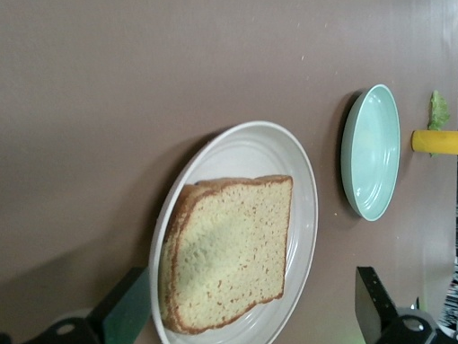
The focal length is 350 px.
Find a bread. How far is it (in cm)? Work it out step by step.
Pixel: (224, 252)
Edge pixels: (218, 327), (230, 178)
Size in the image = √((230 − 218)² + (327 − 178)²) = 149 px
Physical size ≈ 11.1 cm
Distance = focal length × physical size ÷ size in the image = 350 × 11.1 ÷ 149 = 26.1 cm
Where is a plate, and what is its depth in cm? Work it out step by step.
Pixel: (372, 134)
Edge pixels: (367, 219), (372, 87)
Size in the image = √((372 − 367)² + (219 − 87)²) = 132 px
Physical size ≈ 19.3 cm
Distance = focal length × physical size ÷ size in the image = 350 × 19.3 ÷ 132 = 51.2 cm
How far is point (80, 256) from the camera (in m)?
0.198
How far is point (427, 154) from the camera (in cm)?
91.9
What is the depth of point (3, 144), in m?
0.166
